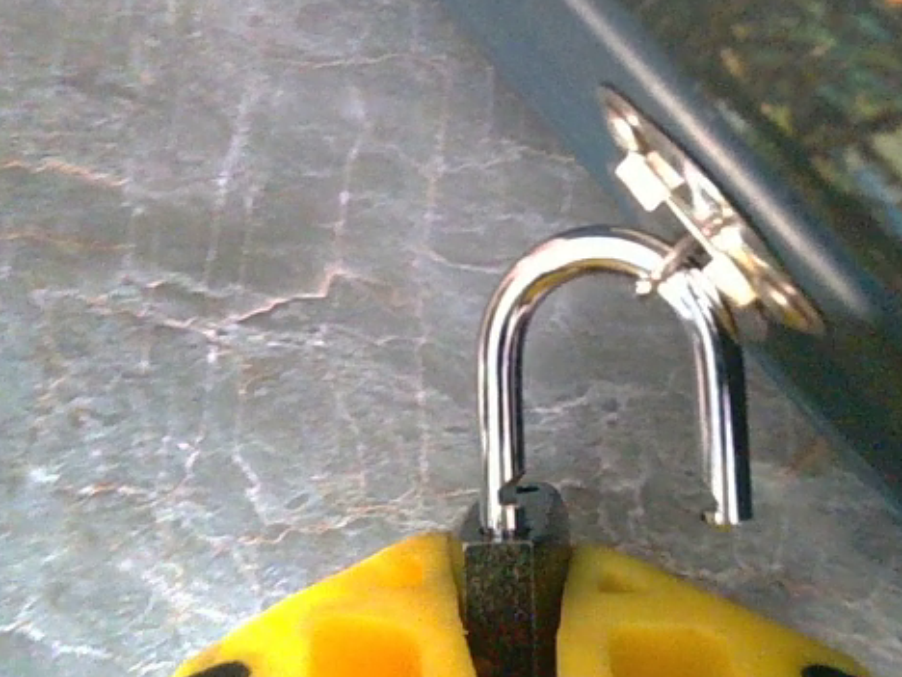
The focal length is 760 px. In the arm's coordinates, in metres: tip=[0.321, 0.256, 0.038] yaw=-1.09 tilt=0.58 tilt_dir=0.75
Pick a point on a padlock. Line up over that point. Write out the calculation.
Padlock: at (511, 423)
Where the gripper would land: (549, 543)
Gap right in the image ≈ 0.002 m
Gap up in the image ≈ 0.021 m
Image right, in the arm's axes = (cos(yaw), sin(yaw)) = (cos(-1.09), sin(-1.09)) = (0.462, -0.887)
Image up, in the arm's axes = (-sin(yaw), cos(yaw)) = (0.887, 0.462)
Move = gap right × image right + gap up × image up = 0.002 × (0.462, -0.887) + 0.021 × (0.887, 0.462) = (0.020, 0.008) m
Goal = tip + move = (0.321, 0.256) + (0.020, 0.008) = (0.341, 0.264) m
Distance to move = √(0.020² + 0.008²) = 0.022 m
Lined up already (within 0.02 m)? 0.022 ≥ 0.02, so no
